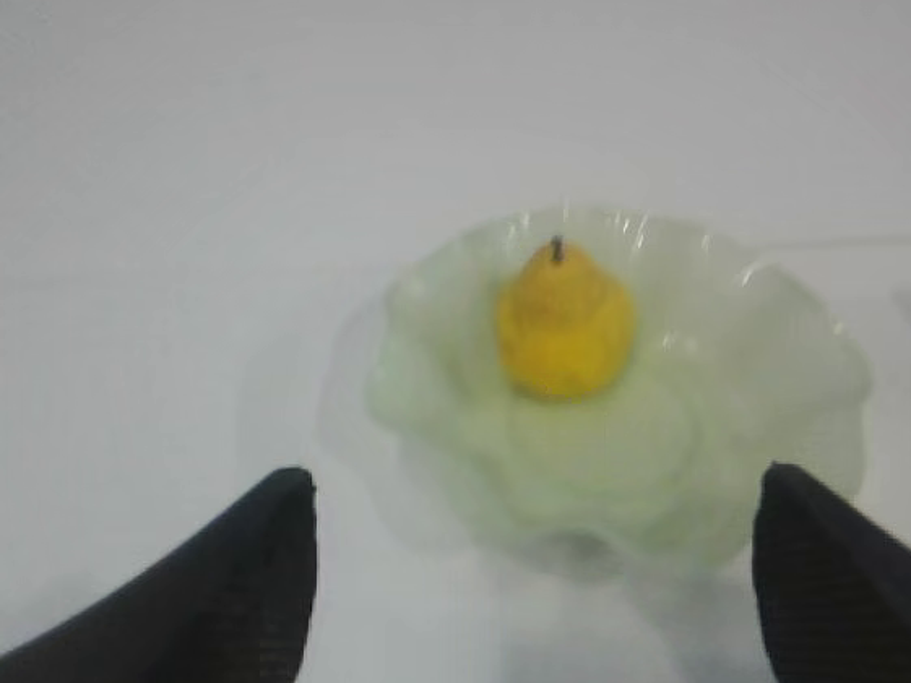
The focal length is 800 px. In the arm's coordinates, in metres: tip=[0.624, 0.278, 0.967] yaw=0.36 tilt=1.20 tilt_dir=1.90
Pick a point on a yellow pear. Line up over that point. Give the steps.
Yellow pear: at (561, 323)
Going straight down, the gripper lands: below the image
Gap right in the image ≈ 0.027 m
Gap up in the image ≈ 0.194 m
Image right, in the arm's axes = (cos(yaw), sin(yaw)) = (cos(0.36), sin(0.36)) = (0.936, 0.352)
Image up, in the arm's axes = (-sin(yaw), cos(yaw)) = (-0.352, 0.936)
Move = gap right × image right + gap up × image up = 0.027 × (0.936, 0.352) + 0.194 × (-0.352, 0.936) = (-0.043, 0.191) m
Target = tip + move = (0.624, 0.278) + (-0.043, 0.191) = (0.581, 0.469) m
Distance to move = √((-0.043)² + 0.191²) = 0.196 m
Lined up already (within 0.02 m)? 0.196 ≥ 0.02, so no
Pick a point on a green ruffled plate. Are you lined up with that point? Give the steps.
Green ruffled plate: at (713, 390)
Going straight down, the gripper lands: below the image
Gap right in the image ≈ 0.116 m
Gap up in the image ≈ 0.215 m
Image right, in the arm's axes = (cos(yaw), sin(yaw)) = (cos(0.36), sin(0.36)) = (0.936, 0.352)
Image up, in the arm's axes = (-sin(yaw), cos(yaw)) = (-0.352, 0.936)
Move = gap right × image right + gap up × image up = 0.116 × (0.936, 0.352) + 0.215 × (-0.352, 0.936) = (0.033, 0.242) m
Target = tip + move = (0.624, 0.278) + (0.033, 0.242) = (0.657, 0.520) m
Distance to move = √(0.033² + 0.242²) = 0.244 m
Lined up (within 0.02 m)? 0.244 ≥ 0.02, so no
